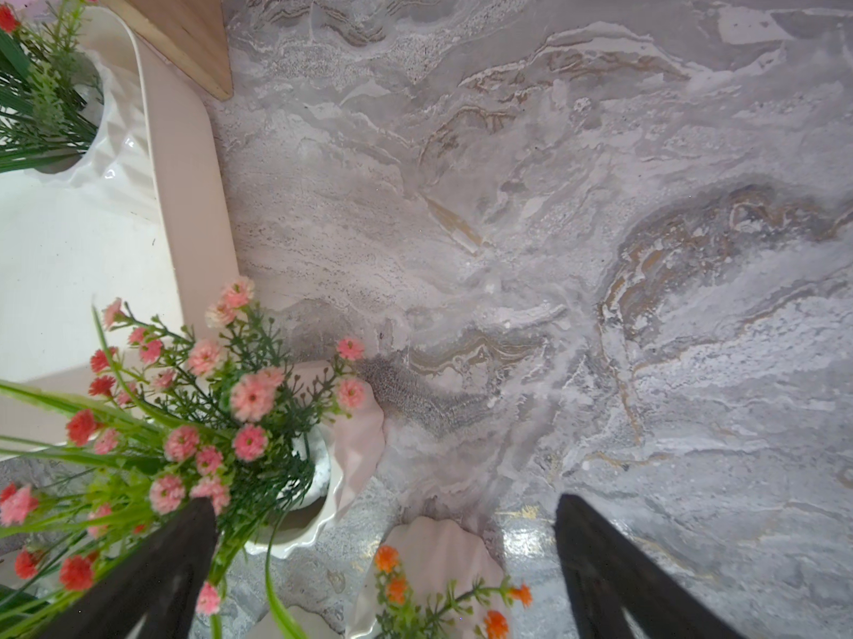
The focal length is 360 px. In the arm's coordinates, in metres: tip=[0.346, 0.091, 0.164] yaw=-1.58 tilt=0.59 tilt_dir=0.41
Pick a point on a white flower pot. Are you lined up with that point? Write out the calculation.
White flower pot: at (441, 553)
Spot straight below the gripper: (441, 412)
Gap right in the image: about 0.004 m
Gap up in the image: about -0.066 m
Image right, in the arm's axes = (cos(yaw), sin(yaw)) = (cos(-1.58), sin(-1.58)) = (-0.009, -1.000)
Image up, in the arm's axes = (-sin(yaw), cos(yaw)) = (1.000, -0.009)
Move = gap right * image right + gap up * image up = 0.004 * (-0.009, -1.000) + (-0.066) * (1.000, -0.009) = (-0.066, -0.003) m
Goal = tip + move = (0.346, 0.091) + (-0.066, -0.003) = (0.280, 0.088) m
Length of the move = sqrt((-0.066)^2 + (-0.003)^2) = 0.066 m
Lined up (within 0.02 m)? 0.066 >= 0.02, so no
